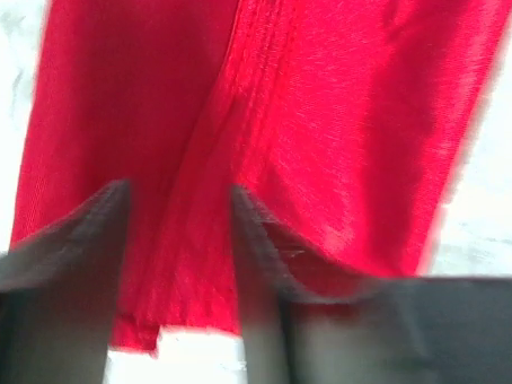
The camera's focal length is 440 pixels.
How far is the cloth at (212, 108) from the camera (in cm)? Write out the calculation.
Physical size ≈ 15.5 cm
Opposite edges: (33, 108), (474, 108)
Apparent size = 474 - 33 = 441 px
Depth = focal length · physical size / apparent size = 440 · 15.5 / 441 = 15.5 cm
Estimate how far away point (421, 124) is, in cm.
15.1
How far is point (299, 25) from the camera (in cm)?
14.3
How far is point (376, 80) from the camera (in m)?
0.149
